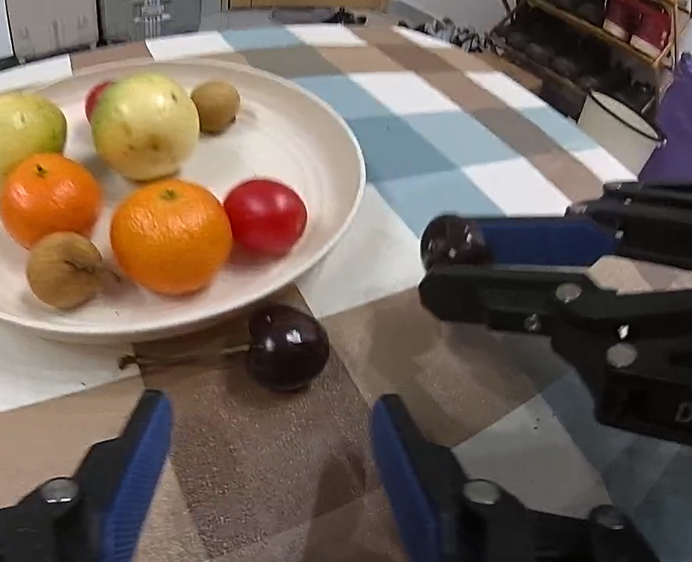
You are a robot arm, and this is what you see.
**Question:** Which is nearer in depth, the spot at (457, 429) or the spot at (205, 55)?
A: the spot at (457, 429) B: the spot at (205, 55)
**Answer:** A

**Question:** Which is nearer in depth, the spot at (539, 237) or the spot at (399, 239)?
A: the spot at (539, 237) B: the spot at (399, 239)
**Answer:** A

**Question:** Which is nearer in depth, the spot at (382, 139) or the spot at (584, 16)?
A: the spot at (584, 16) B: the spot at (382, 139)
**Answer:** B

**Question:** does the spot at (509, 366) exceed 100 mm in distance from the camera
A: No B: Yes
**Answer:** B

